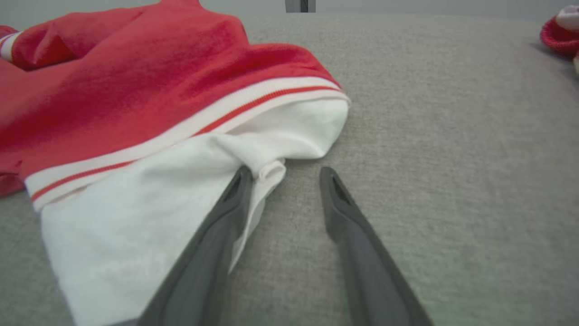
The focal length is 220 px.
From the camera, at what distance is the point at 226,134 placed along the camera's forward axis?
0.102m

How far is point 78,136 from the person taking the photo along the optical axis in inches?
4.24

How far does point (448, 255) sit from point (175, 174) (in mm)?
108

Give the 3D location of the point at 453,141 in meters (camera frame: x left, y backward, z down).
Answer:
(-0.080, -0.106, -0.009)

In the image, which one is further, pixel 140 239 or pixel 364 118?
pixel 364 118

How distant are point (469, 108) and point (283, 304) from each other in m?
0.135

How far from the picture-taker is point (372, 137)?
111 mm

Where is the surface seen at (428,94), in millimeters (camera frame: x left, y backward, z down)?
(-82, -129, -39)

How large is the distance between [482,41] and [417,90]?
0.345ft

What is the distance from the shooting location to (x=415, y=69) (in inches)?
5.77

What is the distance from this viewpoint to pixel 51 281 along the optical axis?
0.267ft

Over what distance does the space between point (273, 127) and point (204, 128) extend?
3.2cm

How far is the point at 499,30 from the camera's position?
0.189 metres

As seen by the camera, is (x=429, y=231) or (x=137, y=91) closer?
(x=429, y=231)

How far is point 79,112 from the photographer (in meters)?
0.110

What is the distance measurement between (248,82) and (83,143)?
8.6 cm

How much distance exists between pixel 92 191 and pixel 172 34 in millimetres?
86

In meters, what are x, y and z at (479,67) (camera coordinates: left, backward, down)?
(-0.130, -0.146, -0.064)

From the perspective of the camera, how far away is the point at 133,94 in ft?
0.366

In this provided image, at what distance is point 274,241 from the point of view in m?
0.084

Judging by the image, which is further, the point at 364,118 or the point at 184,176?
the point at 364,118
